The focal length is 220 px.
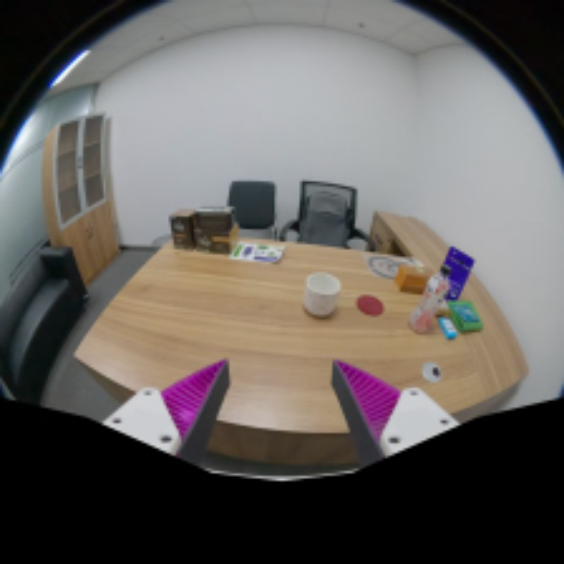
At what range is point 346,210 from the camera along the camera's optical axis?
1411 mm

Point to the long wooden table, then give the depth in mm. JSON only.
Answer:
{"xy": [227, 328], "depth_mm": 526}

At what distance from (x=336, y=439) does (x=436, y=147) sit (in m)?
1.931

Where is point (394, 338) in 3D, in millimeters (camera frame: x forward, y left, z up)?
(523, -299, -154)

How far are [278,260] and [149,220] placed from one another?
1.965 metres

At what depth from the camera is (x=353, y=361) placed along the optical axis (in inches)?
18.35

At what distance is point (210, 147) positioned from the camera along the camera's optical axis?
1606 mm

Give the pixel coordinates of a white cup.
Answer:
(321, 293)

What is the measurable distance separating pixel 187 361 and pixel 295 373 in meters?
0.240

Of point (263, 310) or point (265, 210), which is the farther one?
point (265, 210)

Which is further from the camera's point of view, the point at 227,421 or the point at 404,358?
the point at 404,358

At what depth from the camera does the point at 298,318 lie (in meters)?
0.574

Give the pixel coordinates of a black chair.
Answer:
(36, 323)

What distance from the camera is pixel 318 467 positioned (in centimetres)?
70.0

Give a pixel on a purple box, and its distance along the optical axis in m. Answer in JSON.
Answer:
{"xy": [462, 260], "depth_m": 0.594}

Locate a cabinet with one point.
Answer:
(86,190)

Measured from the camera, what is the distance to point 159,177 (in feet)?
5.753

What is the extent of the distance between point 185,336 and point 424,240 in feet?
4.451

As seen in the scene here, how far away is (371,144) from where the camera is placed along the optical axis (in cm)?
150.8

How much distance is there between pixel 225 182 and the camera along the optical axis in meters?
1.797

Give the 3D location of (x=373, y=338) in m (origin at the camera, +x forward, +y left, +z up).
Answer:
(0.523, -0.237, -0.148)

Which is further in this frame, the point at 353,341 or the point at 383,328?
the point at 383,328
